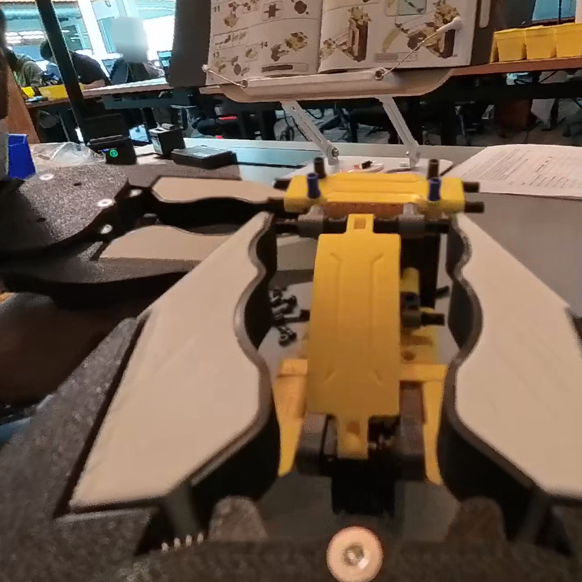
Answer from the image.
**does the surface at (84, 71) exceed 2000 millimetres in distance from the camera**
yes

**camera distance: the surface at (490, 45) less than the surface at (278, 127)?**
yes

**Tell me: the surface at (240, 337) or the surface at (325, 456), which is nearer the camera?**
the surface at (240, 337)

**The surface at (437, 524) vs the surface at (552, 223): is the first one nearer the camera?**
yes

